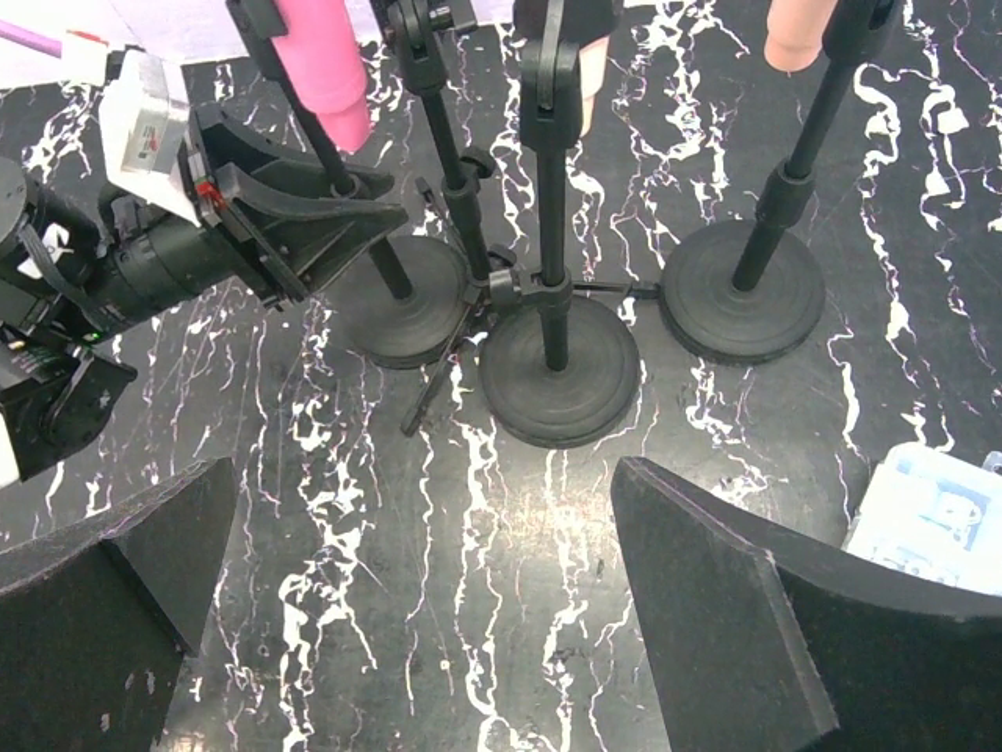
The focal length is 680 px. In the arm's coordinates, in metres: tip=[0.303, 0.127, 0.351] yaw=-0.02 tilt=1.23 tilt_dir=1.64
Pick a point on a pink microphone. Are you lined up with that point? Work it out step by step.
Pink microphone: at (315, 50)
Spot straight below the gripper: (544, 575)
Error right in the image ≈ -0.048 m
Error up in the image ≈ 0.167 m
Image right, in the arm's axes = (cos(yaw), sin(yaw)) = (cos(-0.02), sin(-0.02)) = (1.000, -0.020)
Image up, in the arm's axes = (-sin(yaw), cos(yaw)) = (0.020, 1.000)
Move = error right × image right + error up × image up = -0.048 × (1.000, -0.020) + 0.167 × (0.020, 1.000) = (-0.045, 0.168) m
Goal = tip + move = (0.303, 0.127) + (-0.045, 0.168) = (0.258, 0.295) m
Length of the move = √((-0.045)² + 0.168²) = 0.174 m
Lined up (within 0.02 m)? 0.174 ≥ 0.02, so no
